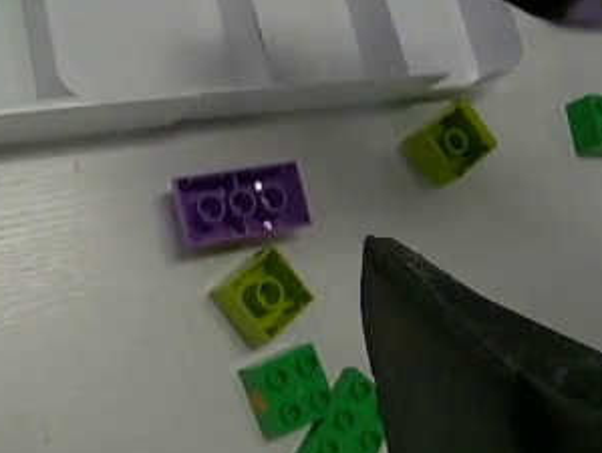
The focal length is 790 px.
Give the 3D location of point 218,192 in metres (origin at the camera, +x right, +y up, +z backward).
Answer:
(-0.039, 0.016, -0.371)

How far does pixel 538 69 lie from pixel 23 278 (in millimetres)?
338

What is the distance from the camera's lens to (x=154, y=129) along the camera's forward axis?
37.3 cm

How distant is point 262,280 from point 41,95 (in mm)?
131

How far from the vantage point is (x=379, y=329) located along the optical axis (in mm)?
139

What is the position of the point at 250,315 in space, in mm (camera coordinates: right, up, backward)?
(-23, -38, -352)

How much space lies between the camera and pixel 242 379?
36.5 centimetres

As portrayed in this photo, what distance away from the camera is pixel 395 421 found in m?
0.13

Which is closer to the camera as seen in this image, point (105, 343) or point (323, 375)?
point (105, 343)

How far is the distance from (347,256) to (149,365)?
0.385 feet

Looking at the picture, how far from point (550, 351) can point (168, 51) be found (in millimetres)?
317

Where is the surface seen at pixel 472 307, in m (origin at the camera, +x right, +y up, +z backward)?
(0.022, -0.010, -0.110)

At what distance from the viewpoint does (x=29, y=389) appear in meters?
0.32

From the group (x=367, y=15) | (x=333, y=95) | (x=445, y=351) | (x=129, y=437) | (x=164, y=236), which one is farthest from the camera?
(x=367, y=15)

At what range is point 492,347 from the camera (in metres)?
0.10

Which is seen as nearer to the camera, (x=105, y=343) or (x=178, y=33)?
(x=105, y=343)

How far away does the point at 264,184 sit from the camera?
0.38 meters

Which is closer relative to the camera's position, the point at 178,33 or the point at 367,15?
the point at 178,33

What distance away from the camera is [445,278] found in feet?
0.41

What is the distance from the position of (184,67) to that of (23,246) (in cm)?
12.0

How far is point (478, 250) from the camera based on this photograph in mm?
449

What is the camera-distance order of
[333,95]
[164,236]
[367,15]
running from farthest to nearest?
[367,15] > [333,95] > [164,236]

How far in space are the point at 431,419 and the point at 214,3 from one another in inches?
12.88
